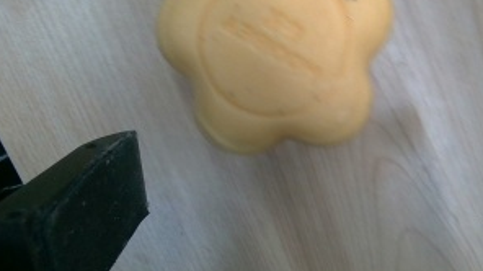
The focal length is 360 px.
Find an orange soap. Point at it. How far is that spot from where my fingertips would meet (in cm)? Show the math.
Where the fingertips would meet: pixel (324, 152), depth ≈ 11.2 cm
Orange soap: pixel (274, 43), depth ≈ 8.7 cm
Forward = object depth − fingertip depth = 8.7 − 11.2 = -2.5 cm
Right of the fingertips ≈ -1.4 cm
Down from the fingertips ≈ -2.8 cm
Distance = √(forward² + right² + down²) = √((-2.5)² + (-1.4)² + (-2.8)²) = 4.0 cm
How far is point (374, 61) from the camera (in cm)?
12.4
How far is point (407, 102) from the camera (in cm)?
12.6
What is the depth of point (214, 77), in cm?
9.0
